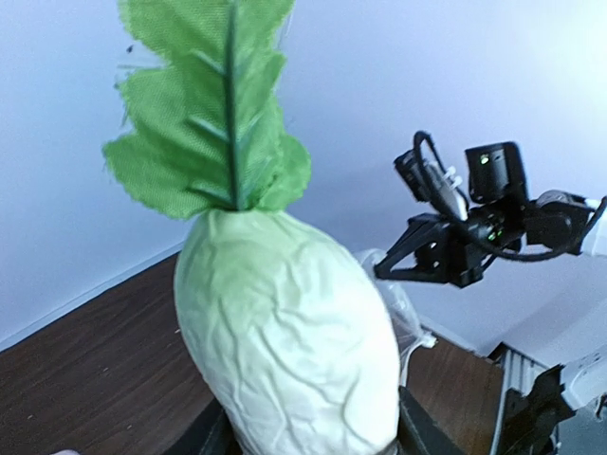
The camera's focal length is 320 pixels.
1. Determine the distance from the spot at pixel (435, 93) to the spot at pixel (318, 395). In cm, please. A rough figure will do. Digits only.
57
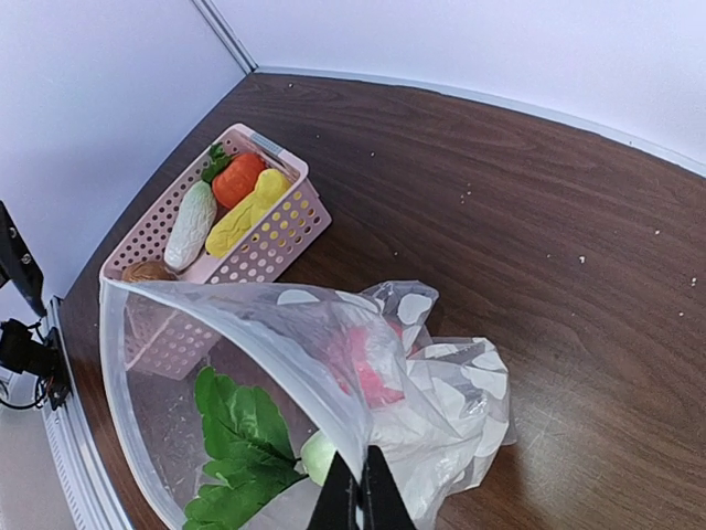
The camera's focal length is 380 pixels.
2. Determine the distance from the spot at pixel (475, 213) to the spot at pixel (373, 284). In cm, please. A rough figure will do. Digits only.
12
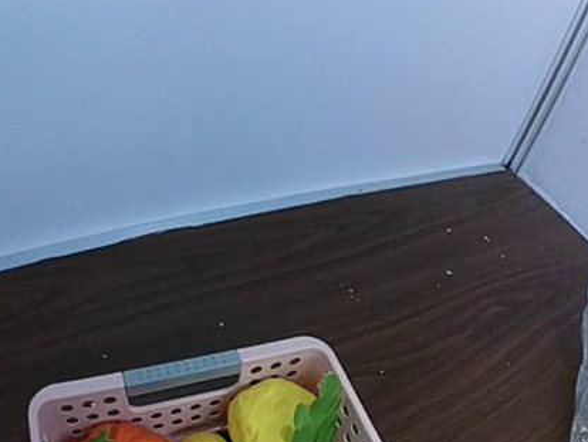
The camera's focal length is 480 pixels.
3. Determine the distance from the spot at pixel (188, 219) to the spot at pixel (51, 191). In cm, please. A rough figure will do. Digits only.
16
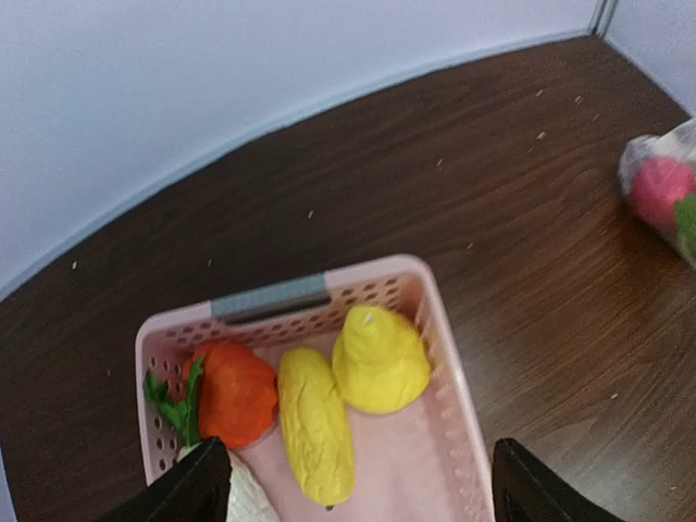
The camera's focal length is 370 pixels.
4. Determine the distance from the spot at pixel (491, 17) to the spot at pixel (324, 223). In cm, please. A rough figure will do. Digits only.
39
